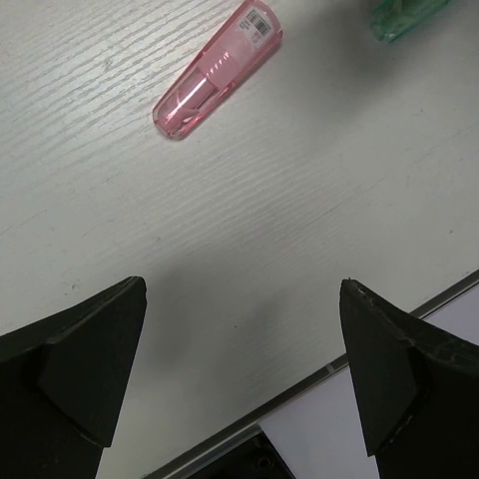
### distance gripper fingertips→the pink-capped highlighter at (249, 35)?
around 5.3 in

